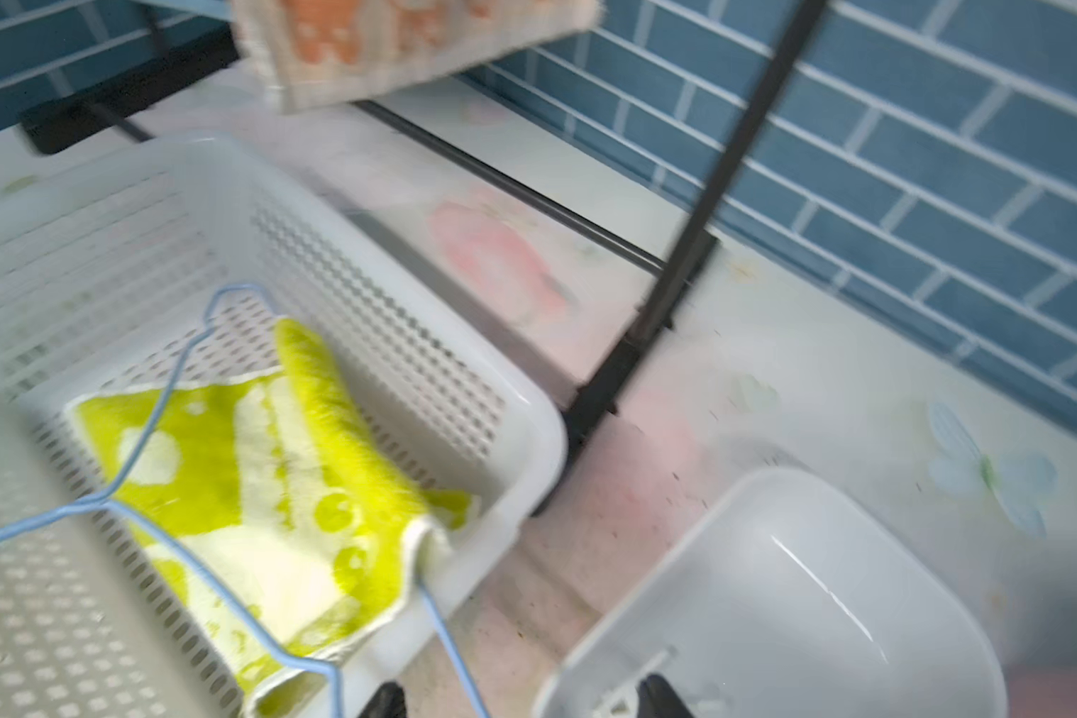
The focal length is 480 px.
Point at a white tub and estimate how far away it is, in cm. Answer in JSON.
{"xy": [855, 573], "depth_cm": 29.7}
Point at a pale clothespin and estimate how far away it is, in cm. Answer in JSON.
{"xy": [618, 699], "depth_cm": 27.8}
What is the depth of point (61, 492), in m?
0.309
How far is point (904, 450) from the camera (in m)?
0.391
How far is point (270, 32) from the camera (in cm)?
26.3
